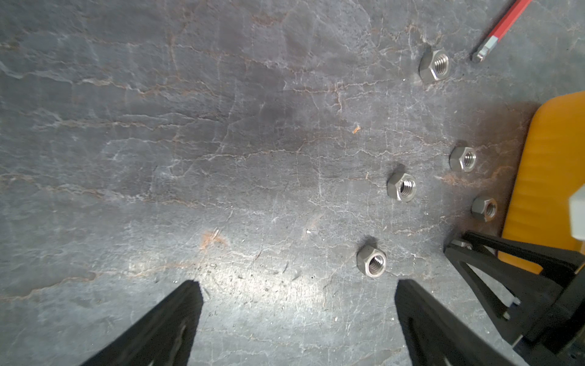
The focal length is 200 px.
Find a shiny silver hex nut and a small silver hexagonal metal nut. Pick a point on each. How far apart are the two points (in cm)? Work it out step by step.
Shiny silver hex nut: at (401, 187), depth ≈ 19.6 cm
Small silver hexagonal metal nut: at (484, 206), depth ≈ 22.7 cm
Offset in the image plane ≈ 11.1 cm
Depth offset = 22.7 - 19.6 = 3.1 cm
Straight-line distance = √(offset in the image plane² + depth offset²) = √(11.1² + 3.1²) = 11.5 cm
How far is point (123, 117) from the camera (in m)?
0.121
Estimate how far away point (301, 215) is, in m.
0.167
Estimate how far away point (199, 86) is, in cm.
13.3
